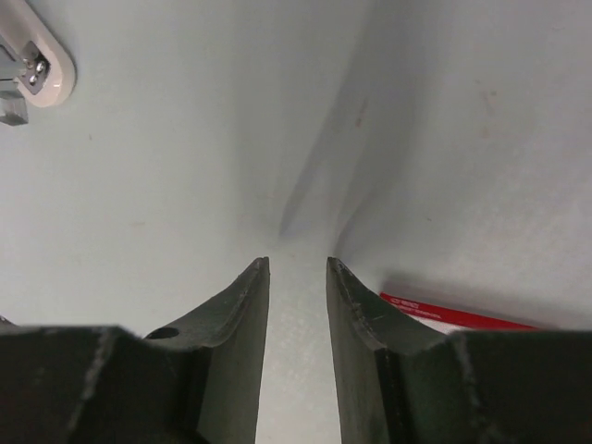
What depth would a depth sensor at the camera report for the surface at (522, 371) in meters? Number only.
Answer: 0.032
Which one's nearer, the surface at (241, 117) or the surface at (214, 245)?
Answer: surface at (241, 117)
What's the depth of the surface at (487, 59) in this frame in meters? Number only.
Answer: 0.103
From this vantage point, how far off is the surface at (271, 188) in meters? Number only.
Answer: 0.144
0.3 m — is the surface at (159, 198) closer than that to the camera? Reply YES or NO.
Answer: YES
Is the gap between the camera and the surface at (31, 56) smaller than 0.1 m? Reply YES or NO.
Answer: NO
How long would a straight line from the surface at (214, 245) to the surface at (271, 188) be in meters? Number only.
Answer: 0.043
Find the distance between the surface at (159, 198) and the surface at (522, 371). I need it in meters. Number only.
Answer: 0.160
